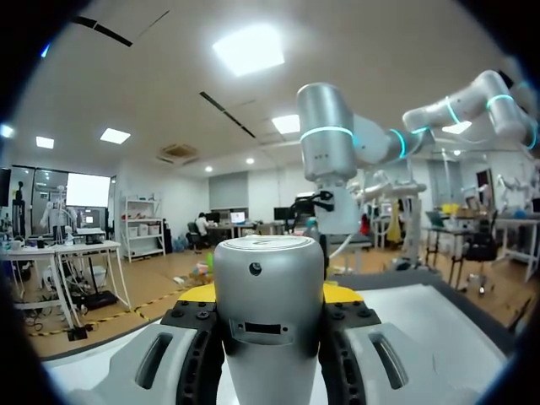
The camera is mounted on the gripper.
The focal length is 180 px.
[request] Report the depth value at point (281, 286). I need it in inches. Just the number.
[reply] 2.5
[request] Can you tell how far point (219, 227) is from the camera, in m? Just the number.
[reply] 5.015
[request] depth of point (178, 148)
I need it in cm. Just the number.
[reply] 350.2
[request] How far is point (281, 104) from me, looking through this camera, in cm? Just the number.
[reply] 242.1
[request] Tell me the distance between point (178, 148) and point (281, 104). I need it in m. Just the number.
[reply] 2.546
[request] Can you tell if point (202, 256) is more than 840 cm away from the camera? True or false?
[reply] False
